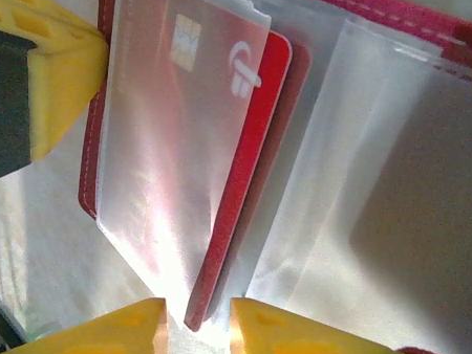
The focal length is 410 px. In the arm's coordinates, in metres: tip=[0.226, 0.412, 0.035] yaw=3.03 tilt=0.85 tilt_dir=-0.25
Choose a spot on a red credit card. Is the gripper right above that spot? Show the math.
Red credit card: at (265, 112)
Where the gripper would land: (253, 284)
Error right in the image ≈ 0.004 m
Error up in the image ≈ 0.047 m
Image right, in the arm's axes = (cos(yaw), sin(yaw)) = (cos(3.03), sin(3.03)) = (-0.994, 0.111)
Image up, in the arm's axes = (-sin(yaw), cos(yaw)) = (-0.111, -0.994)
Move = error right · image right + error up · image up = 0.004 · (-0.994, 0.111) + 0.047 · (-0.111, -0.994) = (-0.009, -0.046) m
Goal = tip + move = (0.226, 0.412) + (-0.009, -0.046) = (0.217, 0.366) m
Distance to move = √((-0.009)² + (-0.046)²) = 0.047 m
Lined up (within 0.02 m)? 0.047 ≥ 0.02, so no
